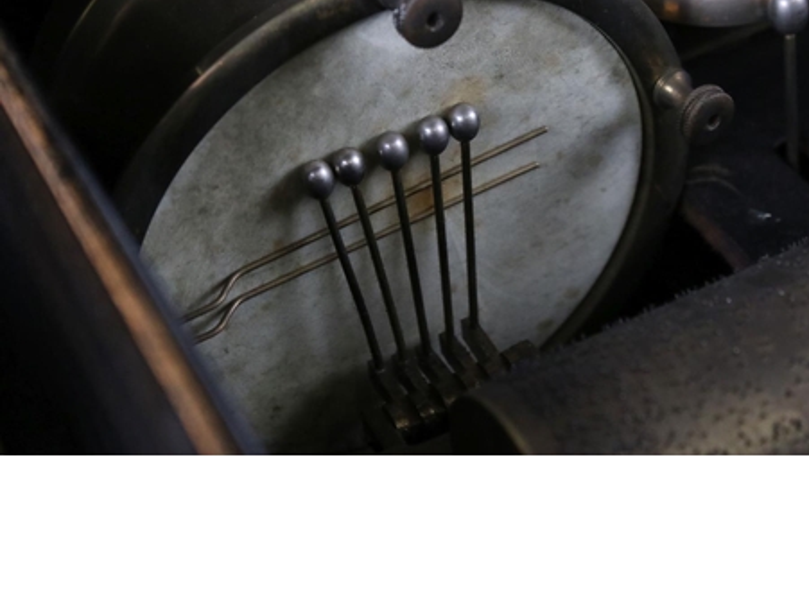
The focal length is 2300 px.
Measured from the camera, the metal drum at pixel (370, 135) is 445 mm away.
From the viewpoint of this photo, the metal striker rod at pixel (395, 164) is 442 mm away.
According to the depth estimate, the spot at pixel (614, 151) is 481 mm from the camera.
